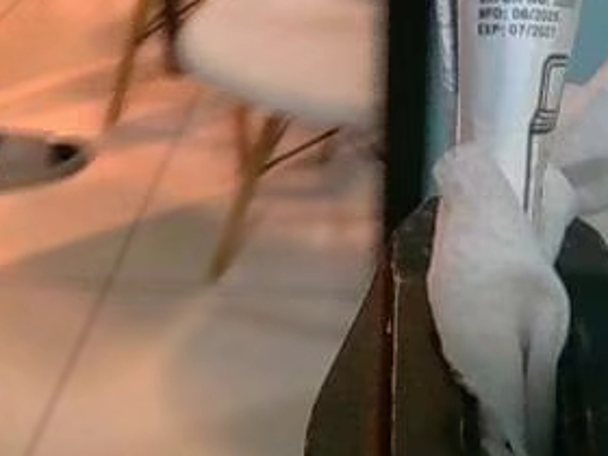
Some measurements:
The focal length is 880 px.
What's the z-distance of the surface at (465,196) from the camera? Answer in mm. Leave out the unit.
77
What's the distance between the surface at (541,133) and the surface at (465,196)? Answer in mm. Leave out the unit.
12
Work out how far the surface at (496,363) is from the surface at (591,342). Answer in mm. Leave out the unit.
9
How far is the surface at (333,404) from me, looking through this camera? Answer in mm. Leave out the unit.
75
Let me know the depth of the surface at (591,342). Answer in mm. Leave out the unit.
74
